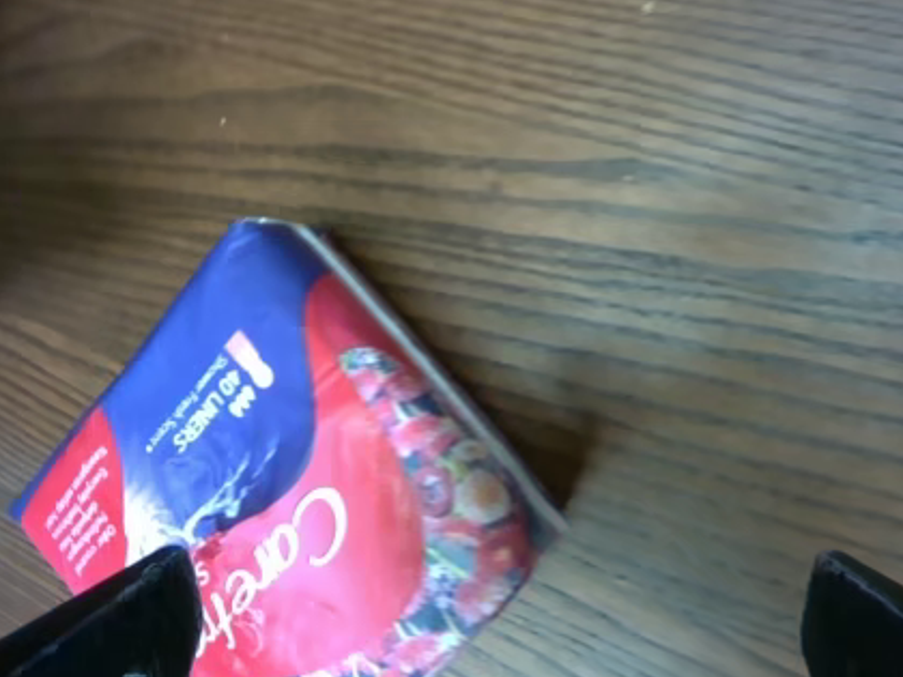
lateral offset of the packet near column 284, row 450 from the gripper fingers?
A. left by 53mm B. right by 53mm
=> A
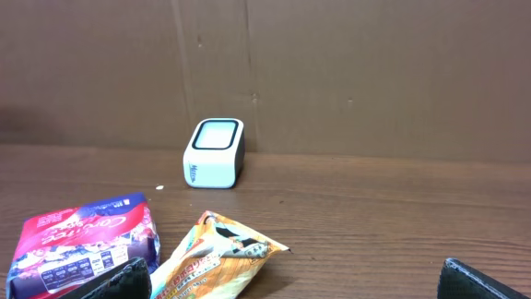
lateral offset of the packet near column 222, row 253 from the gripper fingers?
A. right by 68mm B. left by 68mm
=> B
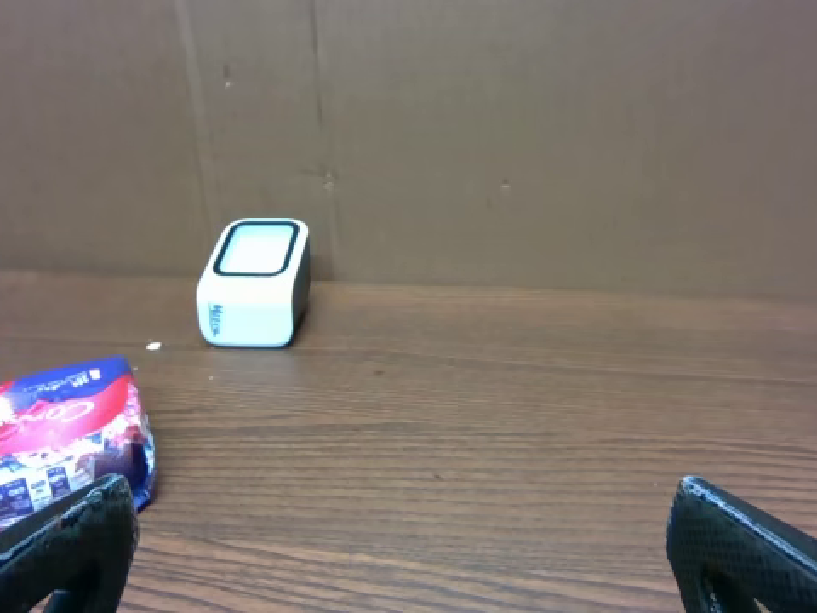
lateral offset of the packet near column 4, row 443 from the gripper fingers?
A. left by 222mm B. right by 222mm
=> A
